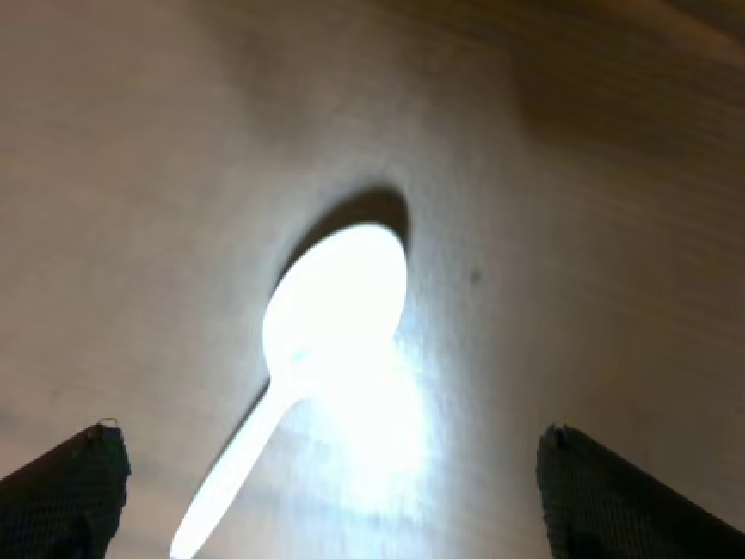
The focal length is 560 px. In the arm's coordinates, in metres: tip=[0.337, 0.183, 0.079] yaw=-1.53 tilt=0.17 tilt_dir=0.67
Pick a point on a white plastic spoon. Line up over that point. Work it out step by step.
White plastic spoon: pixel (339, 298)
Where the gripper would land: (347, 293)
Offset right in the image: about -0.002 m
Offset up in the image: about -0.002 m
Image right, in the arm's axes = (cos(yaw), sin(yaw)) = (cos(-1.53), sin(-1.53)) = (0.041, -0.999)
Image up, in the arm's axes = (-sin(yaw), cos(yaw)) = (0.999, 0.041)
Move = offset right * image right + offset up * image up = -0.002 * (0.041, -0.999) + (-0.002) * (0.999, 0.041) = (-0.002, 0.002) m
New position = tip + move = (0.337, 0.183) + (-0.002, 0.002) = (0.335, 0.185) m
Length of the move = sqrt((-0.002)^2 + 0.002^2) = 0.003 m
Already lined up (within 0.02 m)? 0.003 < 0.02, so yes
